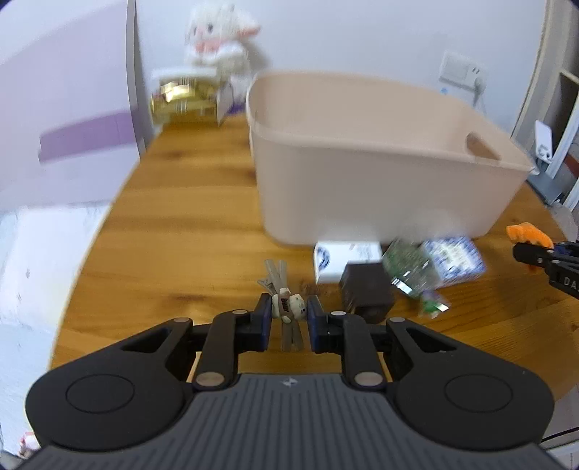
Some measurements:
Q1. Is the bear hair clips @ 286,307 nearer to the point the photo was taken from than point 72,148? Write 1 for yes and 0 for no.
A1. 1

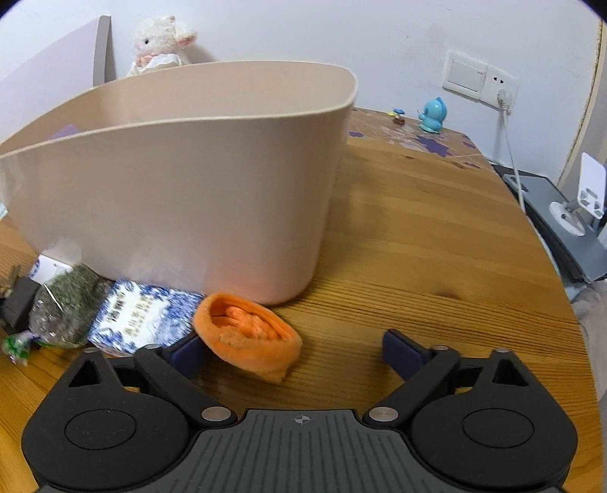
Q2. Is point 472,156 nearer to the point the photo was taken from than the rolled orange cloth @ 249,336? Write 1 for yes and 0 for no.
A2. 0

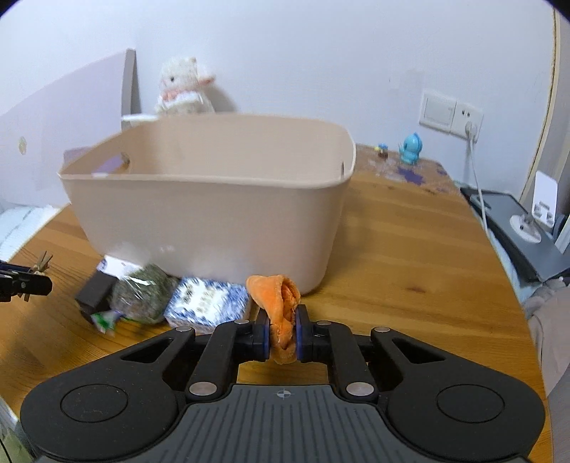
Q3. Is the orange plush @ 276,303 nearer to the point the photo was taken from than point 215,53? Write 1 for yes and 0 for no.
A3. 1

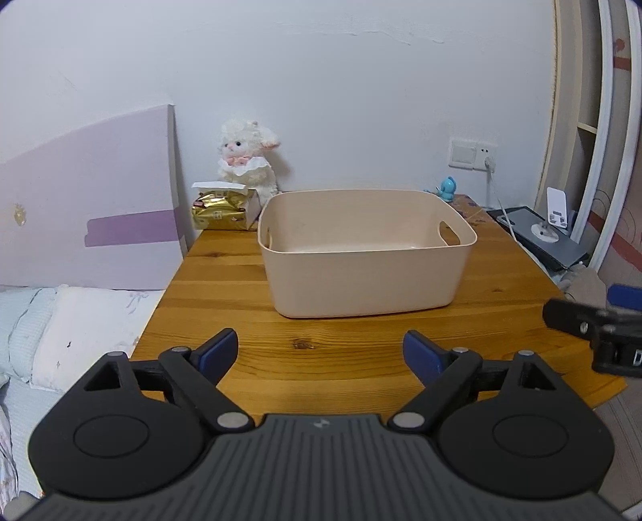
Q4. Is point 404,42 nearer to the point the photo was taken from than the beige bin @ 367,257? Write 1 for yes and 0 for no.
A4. 0

